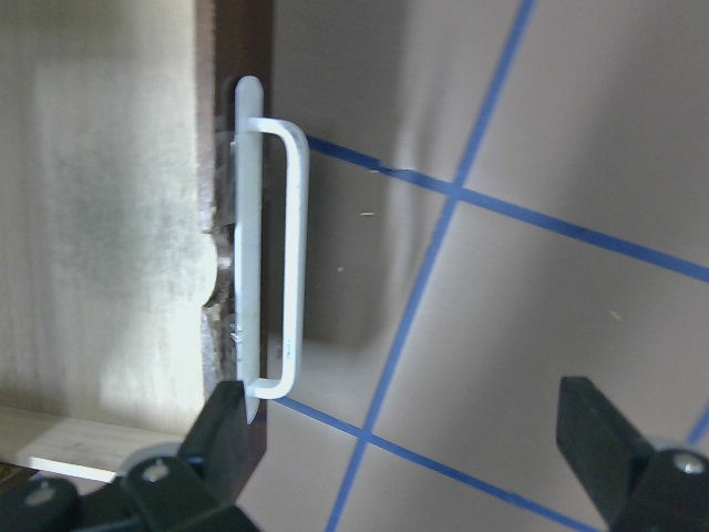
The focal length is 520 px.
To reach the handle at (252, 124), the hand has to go left.
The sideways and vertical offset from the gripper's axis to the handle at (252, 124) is 73 millimetres left and 86 millimetres up.
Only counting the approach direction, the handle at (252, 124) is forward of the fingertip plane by 133 millimetres.
